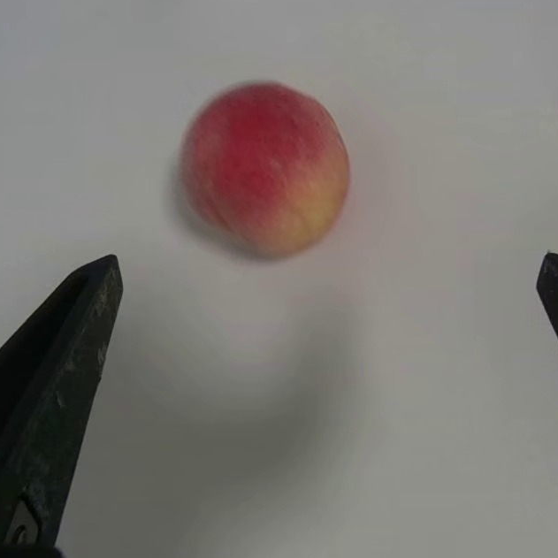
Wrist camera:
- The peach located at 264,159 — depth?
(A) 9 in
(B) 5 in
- (A)
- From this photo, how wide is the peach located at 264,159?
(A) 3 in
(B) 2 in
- (A)
